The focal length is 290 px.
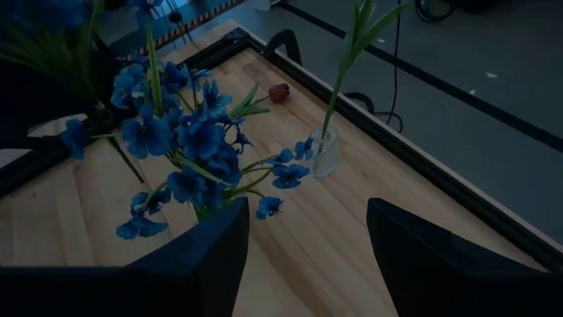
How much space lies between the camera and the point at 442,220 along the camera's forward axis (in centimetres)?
41.9

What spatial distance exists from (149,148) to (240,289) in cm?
28.8

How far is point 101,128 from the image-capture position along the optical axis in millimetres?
685

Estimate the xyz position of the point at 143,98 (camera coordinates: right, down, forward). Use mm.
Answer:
(-114, -50, 232)

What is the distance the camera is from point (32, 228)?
570mm

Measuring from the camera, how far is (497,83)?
1609 millimetres

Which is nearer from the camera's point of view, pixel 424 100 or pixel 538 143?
pixel 538 143

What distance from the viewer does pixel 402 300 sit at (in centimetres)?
8.2

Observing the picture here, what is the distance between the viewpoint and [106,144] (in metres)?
0.67

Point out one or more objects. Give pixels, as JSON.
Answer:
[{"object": "clear vase", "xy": [325, 150]}]

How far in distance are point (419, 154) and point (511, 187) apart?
1130 millimetres

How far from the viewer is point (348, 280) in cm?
39.9

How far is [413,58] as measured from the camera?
6.109 feet

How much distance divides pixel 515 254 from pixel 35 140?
2.943 feet

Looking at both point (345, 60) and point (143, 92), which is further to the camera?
point (345, 60)

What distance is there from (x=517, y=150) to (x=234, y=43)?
140.6cm

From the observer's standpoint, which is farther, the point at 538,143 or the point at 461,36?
the point at 461,36

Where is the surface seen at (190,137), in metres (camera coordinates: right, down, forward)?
(-0.074, -0.018, 0.229)
